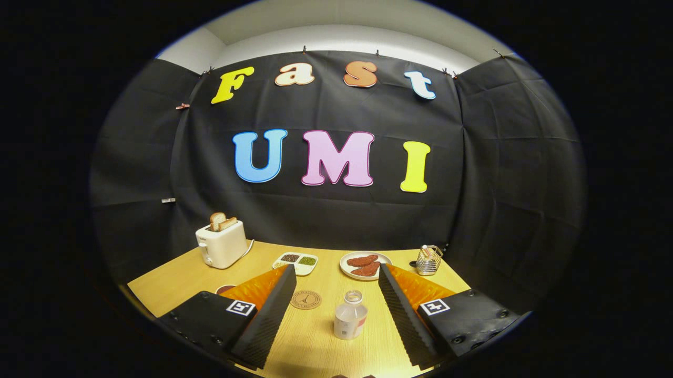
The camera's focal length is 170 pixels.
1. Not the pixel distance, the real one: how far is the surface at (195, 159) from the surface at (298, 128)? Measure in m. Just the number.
0.717
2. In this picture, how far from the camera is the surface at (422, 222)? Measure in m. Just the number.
0.866
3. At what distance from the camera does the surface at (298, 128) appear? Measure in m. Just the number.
0.786
